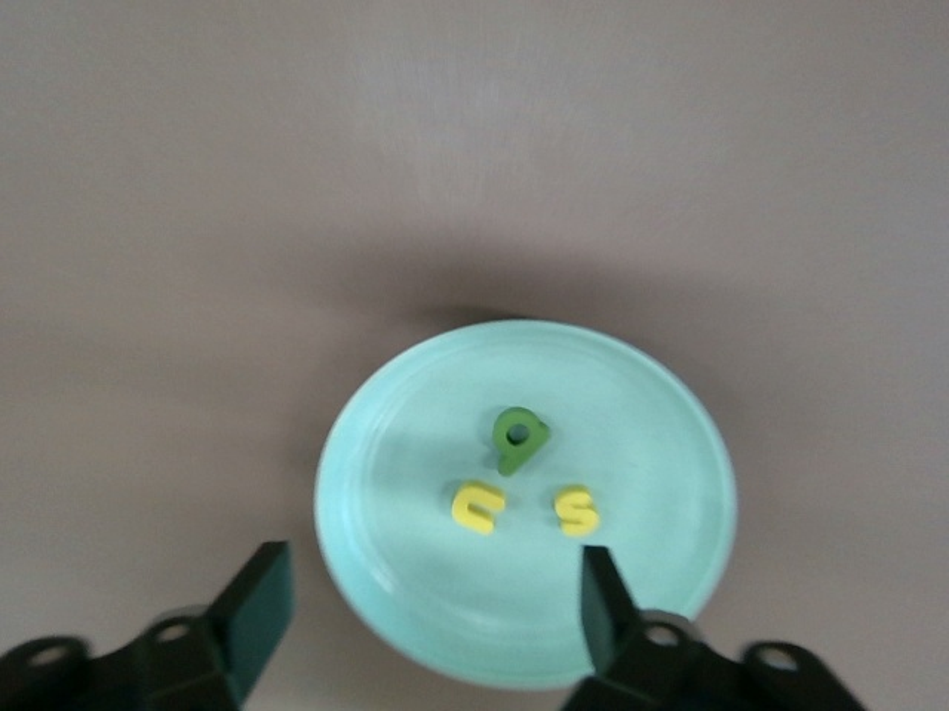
Should the gripper go up or down in the onboard camera view so it's aimed squarely at the blue plate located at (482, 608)?

Down.

How much reach is still needed along the approach axis to get level with the blue plate? A rough figure will do.

Around 14 centimeters.

left or right of the gripper, the blue plate?

Right.

